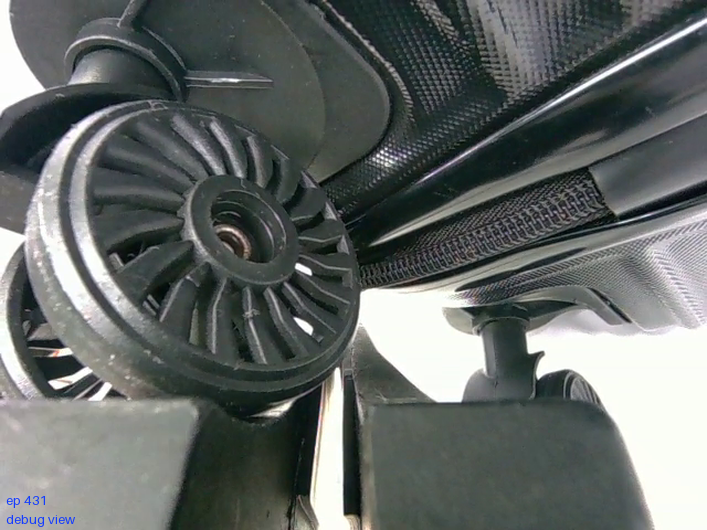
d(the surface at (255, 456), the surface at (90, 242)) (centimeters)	5
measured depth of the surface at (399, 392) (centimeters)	8
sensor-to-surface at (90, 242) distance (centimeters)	7
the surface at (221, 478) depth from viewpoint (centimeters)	4
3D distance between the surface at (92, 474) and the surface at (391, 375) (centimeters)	7
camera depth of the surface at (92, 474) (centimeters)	3
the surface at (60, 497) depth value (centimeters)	3
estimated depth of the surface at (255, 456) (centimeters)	5
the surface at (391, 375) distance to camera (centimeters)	9
